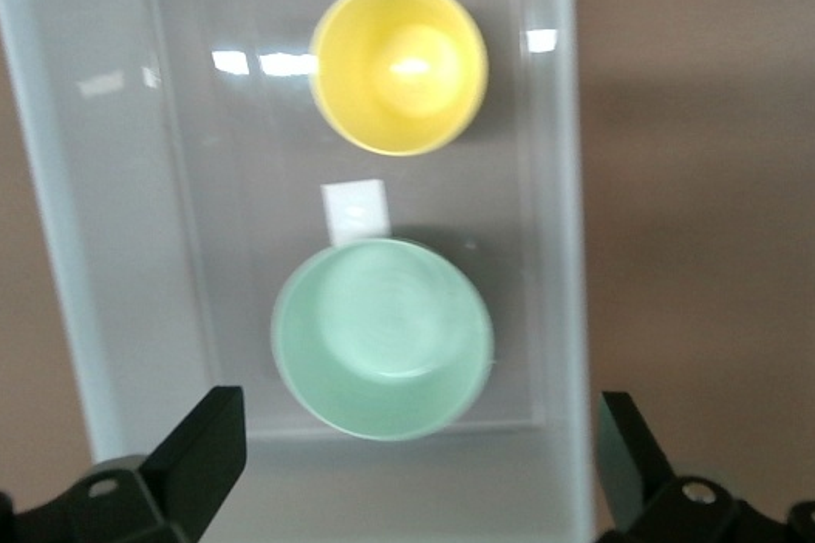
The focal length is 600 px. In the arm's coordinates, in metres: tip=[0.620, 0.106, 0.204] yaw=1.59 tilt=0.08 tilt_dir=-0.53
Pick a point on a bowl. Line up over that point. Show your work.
Bowl: at (382, 341)
Going straight down, the gripper lands at: (458, 247)
Offset right in the image ≈ -0.050 m
Offset up in the image ≈ -0.061 m
Image right, in the arm's axes = (cos(yaw), sin(yaw)) = (cos(1.59), sin(1.59)) = (-0.019, 1.000)
Image up, in the arm's axes = (-sin(yaw), cos(yaw)) = (-1.000, -0.019)
Move = offset right * image right + offset up * image up = -0.050 * (-0.019, 1.000) + (-0.061) * (-1.000, -0.019) = (0.062, -0.049) m
Target = tip + move = (0.620, 0.106) + (0.062, -0.049) = (0.682, 0.057) m
Length of the move = sqrt(0.062^2 + (-0.049)^2) = 0.079 m
Lined up before the move (within 0.02 m)? 0.079 >= 0.02, so no
